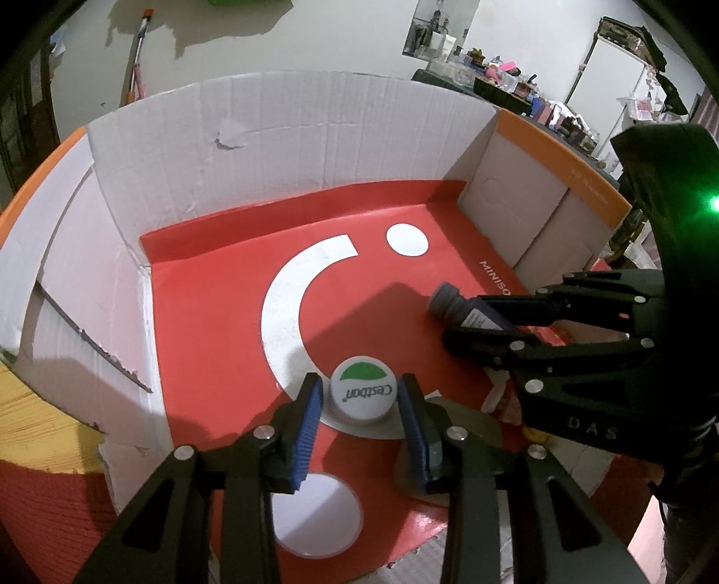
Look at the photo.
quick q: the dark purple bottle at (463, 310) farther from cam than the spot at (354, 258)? No
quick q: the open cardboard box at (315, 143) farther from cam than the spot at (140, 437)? Yes
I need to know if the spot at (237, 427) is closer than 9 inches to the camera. Yes
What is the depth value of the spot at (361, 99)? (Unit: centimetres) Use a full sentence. The spot at (361, 99) sits 12.7 centimetres from the camera.
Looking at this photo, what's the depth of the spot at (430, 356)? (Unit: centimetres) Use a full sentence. The spot at (430, 356) has a depth from the camera of 14.9 centimetres.
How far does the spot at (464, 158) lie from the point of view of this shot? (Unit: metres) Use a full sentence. From where the picture was taken, the spot at (464, 158) is about 0.191 metres away.
